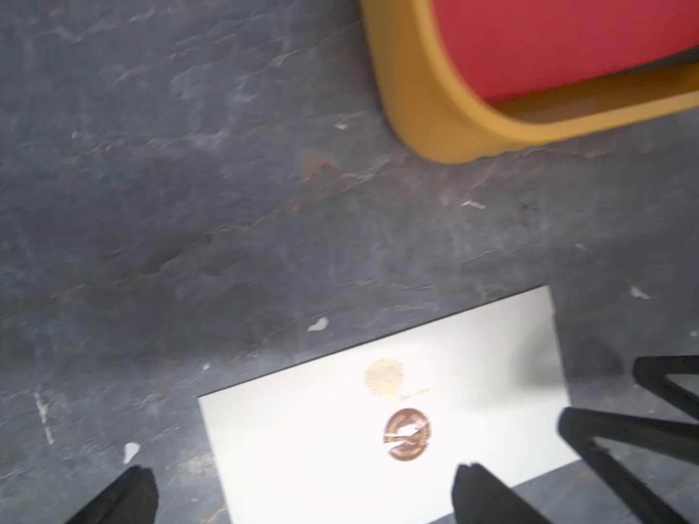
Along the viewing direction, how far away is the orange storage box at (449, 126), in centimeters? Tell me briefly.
Around 14.2 centimeters.
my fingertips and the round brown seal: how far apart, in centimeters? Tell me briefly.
Something like 12.3 centimeters.
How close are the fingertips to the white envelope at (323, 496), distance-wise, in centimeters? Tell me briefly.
11.2 centimeters in a straight line.
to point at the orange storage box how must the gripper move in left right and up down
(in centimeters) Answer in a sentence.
Move 6.4 centimeters right and 8.5 centimeters up to align with the orange storage box.
